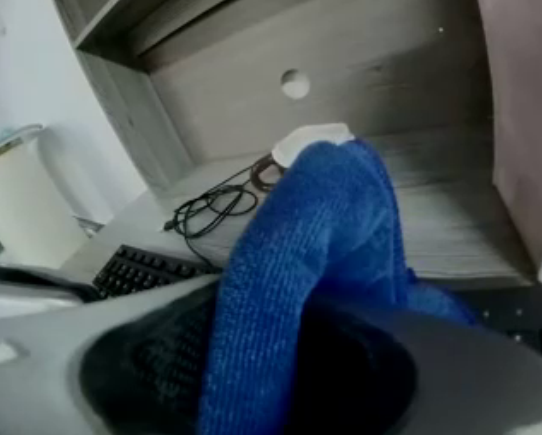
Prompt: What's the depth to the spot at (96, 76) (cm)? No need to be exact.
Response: 37 cm

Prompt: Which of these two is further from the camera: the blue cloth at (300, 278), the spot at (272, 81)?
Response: The spot at (272, 81)

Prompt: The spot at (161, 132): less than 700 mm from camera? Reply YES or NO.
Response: YES

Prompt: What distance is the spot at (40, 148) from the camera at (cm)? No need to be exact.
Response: 122 cm

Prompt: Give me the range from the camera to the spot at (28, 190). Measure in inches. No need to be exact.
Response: 31 in

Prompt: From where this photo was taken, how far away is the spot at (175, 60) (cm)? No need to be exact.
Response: 42 cm

